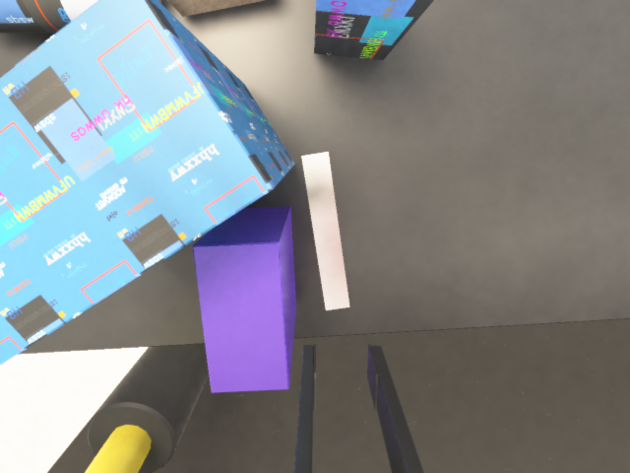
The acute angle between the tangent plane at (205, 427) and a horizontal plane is 90 degrees.
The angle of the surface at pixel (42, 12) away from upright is 46 degrees.
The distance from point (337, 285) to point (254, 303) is 0.142 m.
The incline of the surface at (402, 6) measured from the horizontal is 90 degrees.
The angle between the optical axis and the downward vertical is 14 degrees.
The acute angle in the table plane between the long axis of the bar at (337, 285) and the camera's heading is 6 degrees.
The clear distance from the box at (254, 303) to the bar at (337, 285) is 0.017 m.
